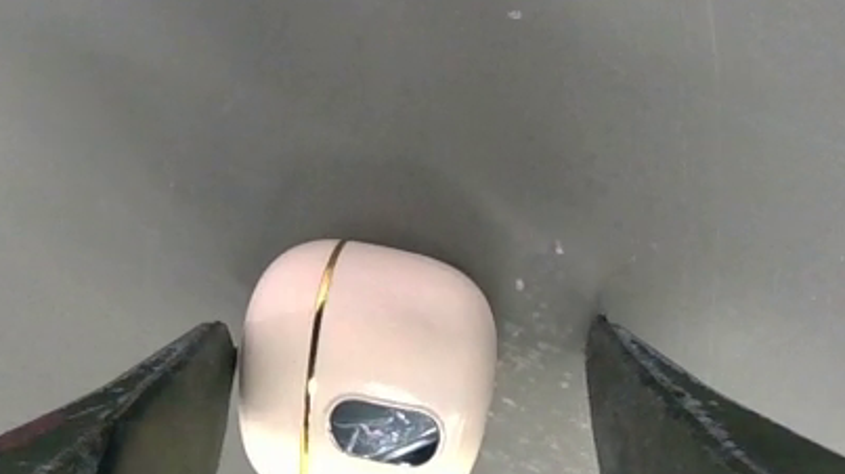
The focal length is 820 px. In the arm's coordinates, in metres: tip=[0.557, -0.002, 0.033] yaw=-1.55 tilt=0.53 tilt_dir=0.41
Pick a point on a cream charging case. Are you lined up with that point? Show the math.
Cream charging case: pixel (367, 361)
Spot straight below the gripper: (408, 338)
Offset right in the image ≈ -0.003 m
Offset up in the image ≈ 0.003 m
Image right, in the arm's axes = (cos(yaw), sin(yaw)) = (cos(-1.55), sin(-1.55)) = (0.021, -1.000)
Image up, in the arm's axes = (-sin(yaw), cos(yaw)) = (1.000, 0.021)
Move = offset right × image right + offset up × image up = -0.003 × (0.021, -1.000) + 0.003 × (1.000, 0.021) = (0.003, 0.003) m
New position = tip + move = (0.557, -0.002) + (0.003, 0.003) = (0.560, 0.001) m
Length of the move = √(0.003² + 0.003²) = 0.004 m
Lined up (within 0.02 m)? 0.004 < 0.02, so yes
